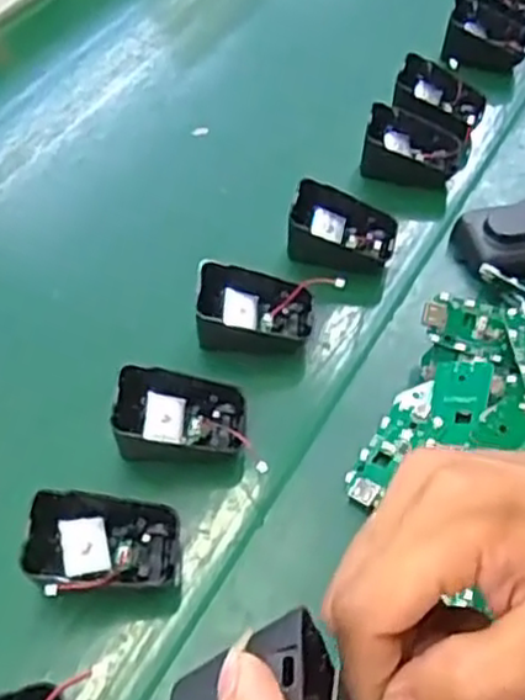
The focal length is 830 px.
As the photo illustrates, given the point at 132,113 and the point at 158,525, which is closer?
the point at 158,525

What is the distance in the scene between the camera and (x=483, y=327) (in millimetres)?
462

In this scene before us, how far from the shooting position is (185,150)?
65.1cm

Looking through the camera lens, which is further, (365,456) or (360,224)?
(360,224)

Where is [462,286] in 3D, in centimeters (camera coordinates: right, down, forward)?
(12.8, -4.0, 51.3)

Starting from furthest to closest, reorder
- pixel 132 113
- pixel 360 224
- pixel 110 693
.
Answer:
pixel 132 113 > pixel 360 224 > pixel 110 693

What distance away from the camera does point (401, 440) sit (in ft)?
1.419

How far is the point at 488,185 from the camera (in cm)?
56.3

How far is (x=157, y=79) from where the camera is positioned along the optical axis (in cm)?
64.2

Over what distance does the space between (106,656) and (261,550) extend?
3.39 inches

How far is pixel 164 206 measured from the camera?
0.635 m

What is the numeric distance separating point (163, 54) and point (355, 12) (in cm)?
43.5

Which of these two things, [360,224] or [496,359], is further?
[360,224]

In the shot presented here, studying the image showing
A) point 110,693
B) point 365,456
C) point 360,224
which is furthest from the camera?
point 360,224

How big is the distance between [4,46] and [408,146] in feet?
1.208

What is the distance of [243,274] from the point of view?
489mm

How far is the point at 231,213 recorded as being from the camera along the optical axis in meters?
0.667

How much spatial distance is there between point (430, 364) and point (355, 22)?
69.4 cm

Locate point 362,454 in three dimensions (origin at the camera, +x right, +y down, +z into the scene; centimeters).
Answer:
(5.5, 5.6, 43.6)

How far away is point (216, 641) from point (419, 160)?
0.356 m

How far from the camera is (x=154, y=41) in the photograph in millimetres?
677

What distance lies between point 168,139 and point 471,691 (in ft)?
1.701

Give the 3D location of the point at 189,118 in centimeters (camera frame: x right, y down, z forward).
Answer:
(-5.4, -17.9, 65.6)
